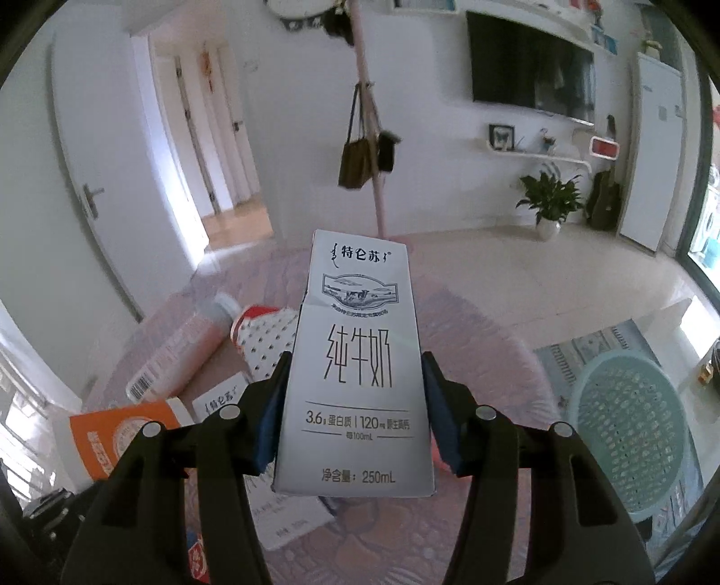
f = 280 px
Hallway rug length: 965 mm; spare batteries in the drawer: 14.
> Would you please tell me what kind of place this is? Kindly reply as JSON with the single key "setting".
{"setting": "a room in a home"}
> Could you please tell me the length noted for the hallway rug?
965 mm
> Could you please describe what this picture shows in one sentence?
A black two-fingered gripper holds a white carton with Chinese writing above a round table with other packages on it, in a bright room with a wall-mounted TV and a potted plant.
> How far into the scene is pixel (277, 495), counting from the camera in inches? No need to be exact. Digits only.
5
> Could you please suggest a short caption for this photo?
Gripper holding a milk carton
